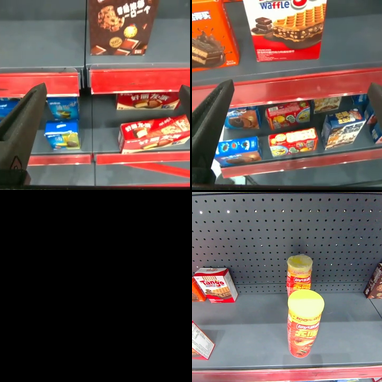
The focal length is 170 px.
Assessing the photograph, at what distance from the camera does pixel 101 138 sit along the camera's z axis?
62.8 cm

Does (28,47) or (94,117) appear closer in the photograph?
(28,47)

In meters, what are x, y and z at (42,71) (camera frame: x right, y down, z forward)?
(-0.083, -0.038, 0.275)

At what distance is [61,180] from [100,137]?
0.377m

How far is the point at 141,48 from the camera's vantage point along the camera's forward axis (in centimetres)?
27.1

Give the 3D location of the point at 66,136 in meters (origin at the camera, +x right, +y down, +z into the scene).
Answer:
(-0.086, 0.122, 0.519)

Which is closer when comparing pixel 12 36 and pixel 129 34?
pixel 129 34

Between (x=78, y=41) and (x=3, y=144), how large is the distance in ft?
0.866

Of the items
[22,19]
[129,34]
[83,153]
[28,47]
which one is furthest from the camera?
[83,153]

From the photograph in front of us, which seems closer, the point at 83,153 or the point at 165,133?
the point at 165,133

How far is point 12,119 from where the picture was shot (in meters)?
0.091

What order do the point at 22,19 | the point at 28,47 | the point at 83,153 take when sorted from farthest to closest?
the point at 83,153, the point at 22,19, the point at 28,47

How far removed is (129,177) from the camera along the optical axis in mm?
859

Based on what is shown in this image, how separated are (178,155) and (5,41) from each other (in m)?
0.622

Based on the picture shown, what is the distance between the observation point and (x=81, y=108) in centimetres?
70.5

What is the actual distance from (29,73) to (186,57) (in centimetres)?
25.4

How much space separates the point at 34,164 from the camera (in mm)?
600

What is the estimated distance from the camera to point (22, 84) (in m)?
0.275

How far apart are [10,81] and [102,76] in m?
0.144

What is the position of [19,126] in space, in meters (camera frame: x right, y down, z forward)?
(-0.037, 0.015, 0.086)

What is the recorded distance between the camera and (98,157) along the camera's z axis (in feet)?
1.978

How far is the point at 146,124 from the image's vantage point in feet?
1.774

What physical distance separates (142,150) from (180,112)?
23.1cm
